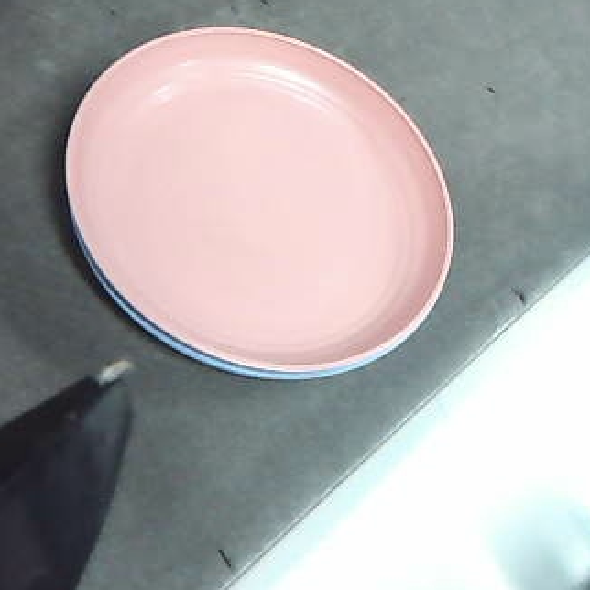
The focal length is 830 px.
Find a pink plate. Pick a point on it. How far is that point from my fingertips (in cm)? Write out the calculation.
Where the fingertips would meet: pixel (427, 384), depth ≈ 12.3 cm
Pink plate: pixel (262, 206), depth ≈ 44.9 cm
Ahead = object depth − fingertip depth = 44.9 − 12.3 = 32.6 cm
Right of the fingertips ≈ -8.6 cm
Down from the fingertips ≈ -1.8 cm
Distance = √(ahead² + right² + down²) = √(32.6² + (-8.6)² + (-1.8)²) = 33.8 cm
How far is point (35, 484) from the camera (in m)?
0.10
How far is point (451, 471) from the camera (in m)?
0.42
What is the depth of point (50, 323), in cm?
37.7
